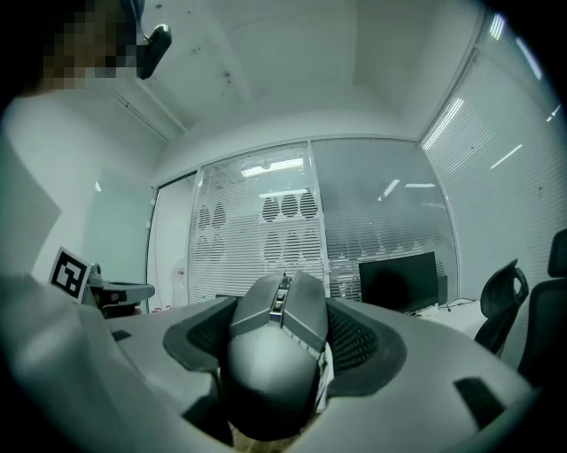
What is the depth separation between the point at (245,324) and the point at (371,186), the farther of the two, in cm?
88 cm.
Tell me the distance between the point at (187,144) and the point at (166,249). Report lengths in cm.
148 cm.
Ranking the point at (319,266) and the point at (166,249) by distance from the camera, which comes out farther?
The point at (166,249).
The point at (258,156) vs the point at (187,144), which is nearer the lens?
The point at (258,156).
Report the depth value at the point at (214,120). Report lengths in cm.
150 cm.
